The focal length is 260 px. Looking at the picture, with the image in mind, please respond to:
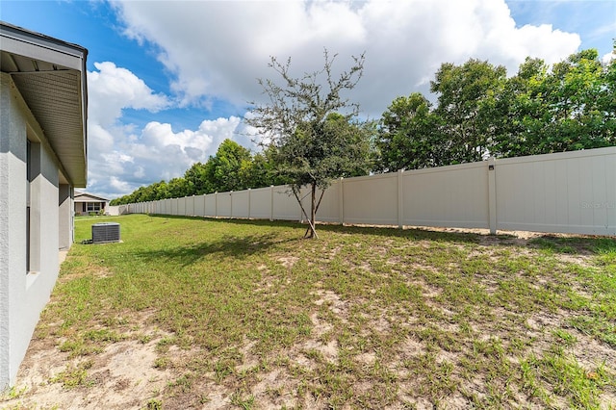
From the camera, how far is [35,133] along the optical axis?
11.3 feet

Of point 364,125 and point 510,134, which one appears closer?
point 364,125

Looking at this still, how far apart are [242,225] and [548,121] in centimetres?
1231

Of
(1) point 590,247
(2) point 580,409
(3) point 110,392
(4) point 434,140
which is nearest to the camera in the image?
(2) point 580,409

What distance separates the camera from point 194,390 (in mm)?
2229

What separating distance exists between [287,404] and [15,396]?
7.60 ft

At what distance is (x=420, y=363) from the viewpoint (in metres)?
2.46

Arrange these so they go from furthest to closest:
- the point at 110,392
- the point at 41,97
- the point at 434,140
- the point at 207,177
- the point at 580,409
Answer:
the point at 207,177 → the point at 434,140 → the point at 41,97 → the point at 110,392 → the point at 580,409

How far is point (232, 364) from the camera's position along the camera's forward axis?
8.36 ft

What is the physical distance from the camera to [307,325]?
10.7ft

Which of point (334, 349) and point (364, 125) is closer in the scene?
point (334, 349)

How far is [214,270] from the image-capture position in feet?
18.9

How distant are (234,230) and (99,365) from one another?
332 inches

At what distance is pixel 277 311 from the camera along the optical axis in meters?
3.69

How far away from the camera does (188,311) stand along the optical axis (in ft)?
12.5

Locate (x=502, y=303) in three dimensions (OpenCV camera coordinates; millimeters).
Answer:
(2528, 1279, 3354)

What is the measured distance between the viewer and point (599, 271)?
150 inches

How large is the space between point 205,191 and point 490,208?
28248mm

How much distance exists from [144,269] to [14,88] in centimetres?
481

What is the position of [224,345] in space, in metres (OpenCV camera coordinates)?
(-0.93, 1.57, 2.88)

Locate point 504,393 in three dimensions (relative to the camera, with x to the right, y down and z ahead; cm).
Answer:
(158, 151, 207)

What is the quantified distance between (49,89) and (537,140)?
12152 mm
